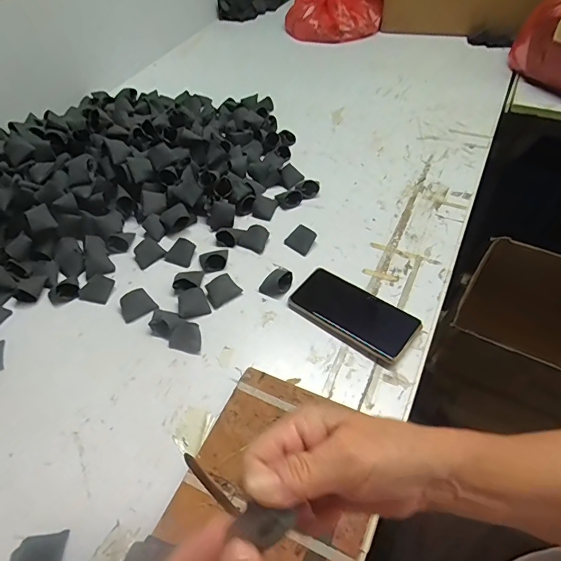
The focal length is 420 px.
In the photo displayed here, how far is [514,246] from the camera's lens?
3.338 feet

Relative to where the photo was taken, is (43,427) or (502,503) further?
(43,427)

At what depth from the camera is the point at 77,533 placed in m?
0.405

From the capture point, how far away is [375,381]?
0.493 m

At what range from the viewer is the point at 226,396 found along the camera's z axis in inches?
19.02

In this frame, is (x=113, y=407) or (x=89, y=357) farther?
(x=89, y=357)

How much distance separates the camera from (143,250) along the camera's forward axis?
641 mm

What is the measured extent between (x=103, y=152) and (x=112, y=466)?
1.634ft

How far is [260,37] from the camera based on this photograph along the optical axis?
119.2cm

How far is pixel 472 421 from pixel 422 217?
0.706 meters

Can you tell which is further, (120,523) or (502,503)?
(120,523)

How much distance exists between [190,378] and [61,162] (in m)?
0.431

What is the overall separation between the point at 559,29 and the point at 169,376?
2.817 feet

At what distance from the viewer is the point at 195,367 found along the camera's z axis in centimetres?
51.9

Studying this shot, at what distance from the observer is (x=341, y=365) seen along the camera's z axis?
1.661ft

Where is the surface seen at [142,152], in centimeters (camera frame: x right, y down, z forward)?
(-23.1, -21.4, 71.0)

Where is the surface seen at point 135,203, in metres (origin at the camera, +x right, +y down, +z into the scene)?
(-0.239, -0.127, 0.695)

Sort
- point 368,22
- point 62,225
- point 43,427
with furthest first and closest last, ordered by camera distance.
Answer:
point 368,22 → point 62,225 → point 43,427

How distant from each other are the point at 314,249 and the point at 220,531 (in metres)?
0.465

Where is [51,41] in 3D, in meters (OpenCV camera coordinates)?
(-0.554, -0.577, 1.021)

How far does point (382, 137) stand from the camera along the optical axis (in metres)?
0.808

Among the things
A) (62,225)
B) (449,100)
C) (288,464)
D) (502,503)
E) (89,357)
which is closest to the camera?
(288,464)

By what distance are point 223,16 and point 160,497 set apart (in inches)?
52.01
